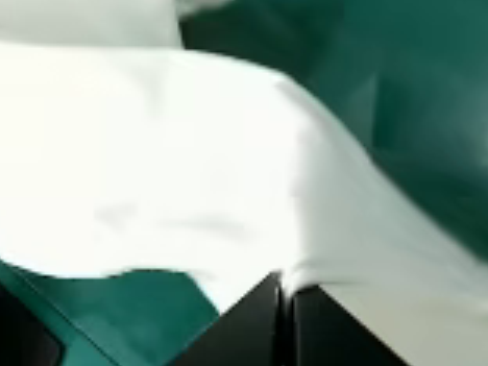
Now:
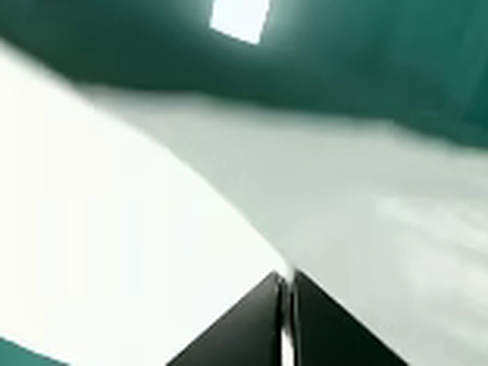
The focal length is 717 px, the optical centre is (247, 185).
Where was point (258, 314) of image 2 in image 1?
on the gripper
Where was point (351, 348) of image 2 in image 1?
on the gripper
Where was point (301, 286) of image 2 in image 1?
on the gripper
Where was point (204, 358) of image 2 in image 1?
on the gripper
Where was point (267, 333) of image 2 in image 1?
on the gripper
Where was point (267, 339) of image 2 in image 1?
on the gripper
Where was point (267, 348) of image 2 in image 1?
on the gripper
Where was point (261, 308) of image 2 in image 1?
on the gripper
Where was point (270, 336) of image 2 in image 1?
on the gripper
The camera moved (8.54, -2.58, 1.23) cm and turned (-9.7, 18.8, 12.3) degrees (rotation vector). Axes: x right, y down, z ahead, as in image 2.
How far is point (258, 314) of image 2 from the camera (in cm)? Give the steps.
In image 1: it moves with the camera, so can't triangulate
Depth by eye ≈ 14.1 cm
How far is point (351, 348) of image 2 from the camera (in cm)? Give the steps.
In image 1: it moves with the camera, so can't triangulate
Depth by eye ≈ 12.4 cm
